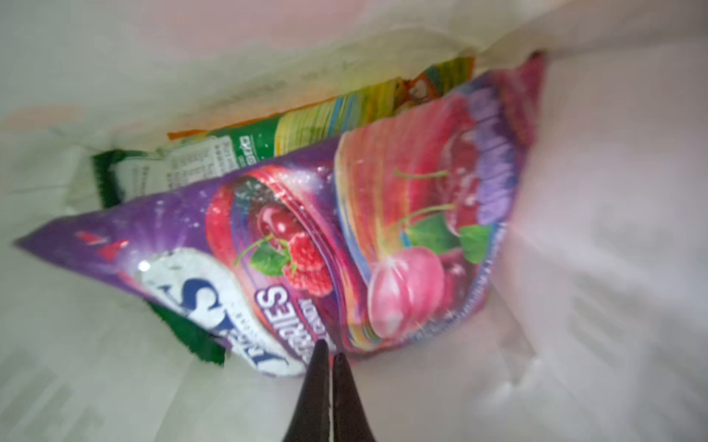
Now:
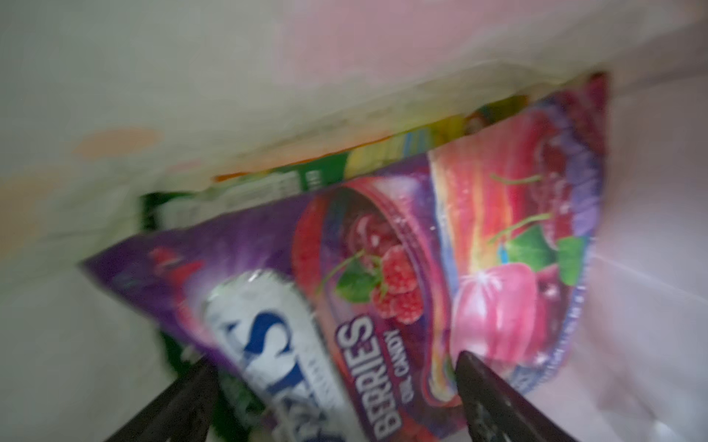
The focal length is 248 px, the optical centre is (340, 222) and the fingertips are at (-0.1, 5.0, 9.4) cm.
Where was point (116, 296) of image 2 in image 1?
[60, 266]
